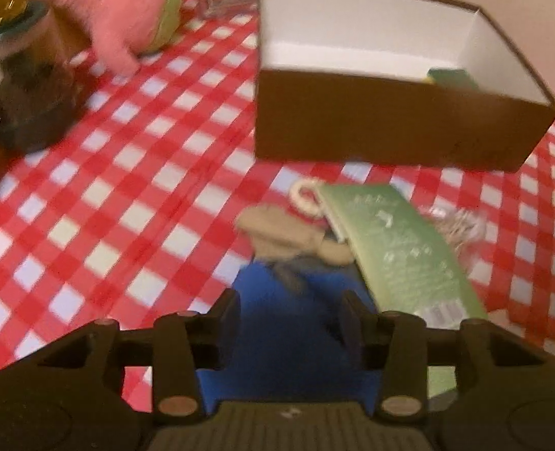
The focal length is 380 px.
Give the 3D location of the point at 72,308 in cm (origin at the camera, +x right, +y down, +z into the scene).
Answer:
(-17.8, 7.3, 29.1)

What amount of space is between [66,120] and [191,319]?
0.39 metres

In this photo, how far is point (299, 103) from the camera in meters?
0.33

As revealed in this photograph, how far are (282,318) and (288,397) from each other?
0.167 feet

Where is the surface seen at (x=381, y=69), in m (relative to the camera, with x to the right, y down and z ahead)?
(0.152, -0.229, 0.511)

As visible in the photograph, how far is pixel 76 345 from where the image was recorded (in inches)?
3.32

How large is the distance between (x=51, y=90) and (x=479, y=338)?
17.11 inches

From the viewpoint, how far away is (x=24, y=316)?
0.28 metres

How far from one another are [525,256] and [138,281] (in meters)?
0.40

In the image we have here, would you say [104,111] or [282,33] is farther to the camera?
[282,33]

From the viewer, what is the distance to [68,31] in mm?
438

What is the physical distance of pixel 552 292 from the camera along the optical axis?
0.33 metres

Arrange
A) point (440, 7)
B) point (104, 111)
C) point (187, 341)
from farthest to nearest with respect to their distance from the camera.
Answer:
point (440, 7) > point (104, 111) > point (187, 341)

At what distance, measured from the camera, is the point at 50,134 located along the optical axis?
371mm

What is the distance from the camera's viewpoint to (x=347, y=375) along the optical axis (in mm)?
220

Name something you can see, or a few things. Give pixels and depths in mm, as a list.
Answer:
- blue-bodied toy [280, 239]: 290 mm

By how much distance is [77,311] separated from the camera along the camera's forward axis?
0.953 ft

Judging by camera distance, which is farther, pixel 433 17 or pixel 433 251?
pixel 433 17
